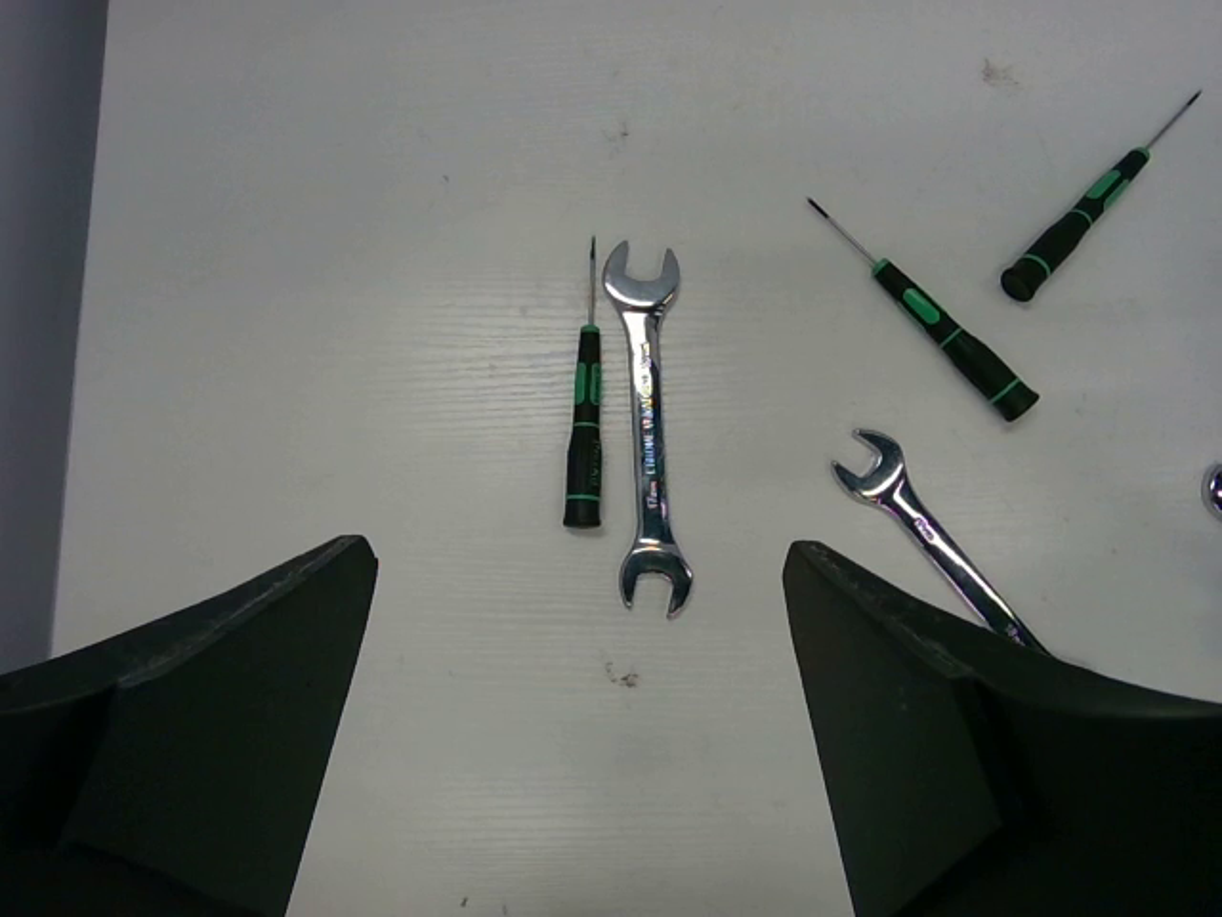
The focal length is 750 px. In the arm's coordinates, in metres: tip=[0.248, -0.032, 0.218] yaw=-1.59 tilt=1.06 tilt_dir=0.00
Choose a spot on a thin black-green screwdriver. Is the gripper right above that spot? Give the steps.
Thin black-green screwdriver: pixel (583, 486)
Spot straight below the gripper: (607, 583)
Offset right in the image ≈ -0.011 m
Offset up in the image ≈ 0.044 m
Image right, in the arm's axes = (cos(yaw), sin(yaw)) = (cos(-1.59), sin(-1.59)) = (-0.019, -1.000)
Image up, in the arm's axes = (-sin(yaw), cos(yaw)) = (1.000, -0.019)
Move = offset right · image right + offset up · image up = -0.011 · (-0.019, -1.000) + 0.044 · (1.000, -0.019) = (0.044, 0.010) m
Goal = tip + move = (0.248, -0.032) + (0.044, 0.010) = (0.292, -0.022) m
Distance to move = √(0.044² + 0.010²) = 0.045 m
Lined up (within 0.02 m)? 0.045 ≥ 0.02, so no
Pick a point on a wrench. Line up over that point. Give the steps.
Wrench: pixel (642, 300)
Spot straight below the gripper: (607, 583)
Offset right in the image ≈ 0.016 m
Offset up in the image ≈ 0.136 m
Image right, in the arm's axes = (cos(yaw), sin(yaw)) = (cos(-1.59), sin(-1.59)) = (-0.019, -1.000)
Image up, in the arm's axes = (-sin(yaw), cos(yaw)) = (1.000, -0.019)
Move = offset right · image right + offset up · image up = 0.016 · (-0.019, -1.000) + 0.136 · (1.000, -0.019) = (0.136, -0.019) m
Goal = tip + move = (0.248, -0.032) + (0.136, -0.019) = (0.384, -0.051) m
Distance to move = √(0.136² + (-0.019)²) = 0.137 m
Lined up already (within 0.02 m)? 0.137 ≥ 0.02, so no
